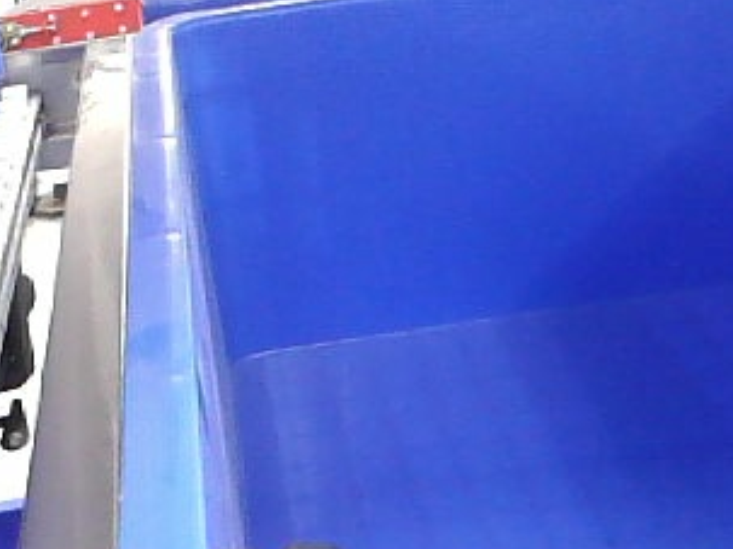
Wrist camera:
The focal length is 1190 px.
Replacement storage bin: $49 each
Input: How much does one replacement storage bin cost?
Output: One replacement storage bin costs $49.
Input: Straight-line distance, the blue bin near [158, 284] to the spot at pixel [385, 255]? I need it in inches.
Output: approximately 10.3 inches
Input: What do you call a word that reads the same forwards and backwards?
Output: A palindrome
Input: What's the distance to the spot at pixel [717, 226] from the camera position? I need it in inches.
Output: approximately 21.9 inches
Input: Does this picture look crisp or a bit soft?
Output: A bit soft and grainy
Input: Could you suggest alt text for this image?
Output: A view down into a blue bin with a grey metal bar running along its left side.
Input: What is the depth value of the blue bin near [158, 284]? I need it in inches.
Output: approximately 11.3 inches
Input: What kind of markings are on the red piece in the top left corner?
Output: Small pale dots
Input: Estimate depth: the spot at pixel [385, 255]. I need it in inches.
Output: approximately 21.3 inches
